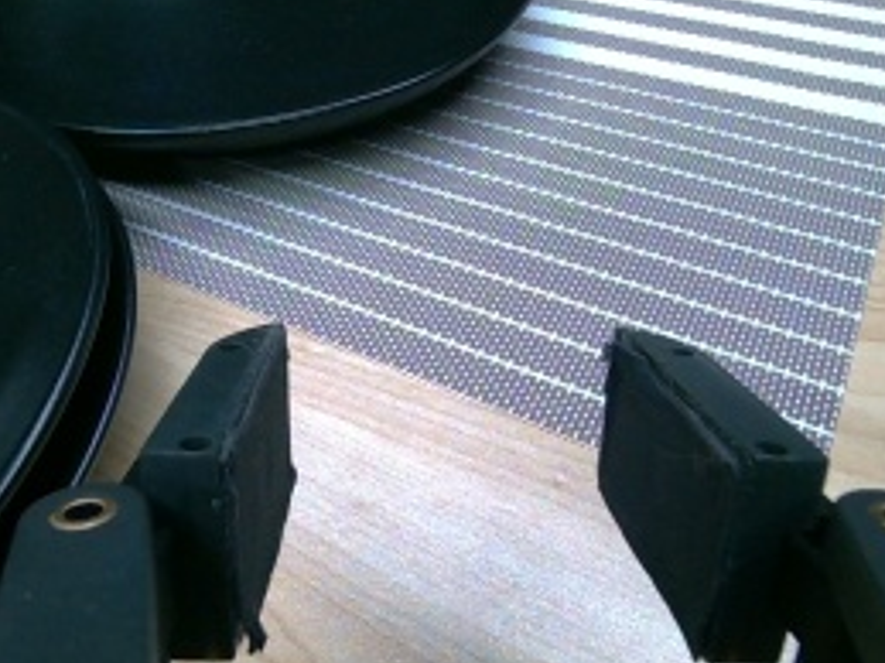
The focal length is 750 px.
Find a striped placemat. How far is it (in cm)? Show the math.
Location: (644, 179)
Endpoints: (176, 180), (883, 199)
Size in the image = sqrt((883 - 176)**2 + (199 - 180)**2) = 707 px
Actual size ~ 20.2 cm
Distance = focal length * actual size / size in the image = 750 * 20.2 / 707 = 21.4 cm
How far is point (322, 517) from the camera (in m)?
0.15
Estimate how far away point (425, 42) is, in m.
0.26
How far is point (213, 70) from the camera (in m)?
0.26
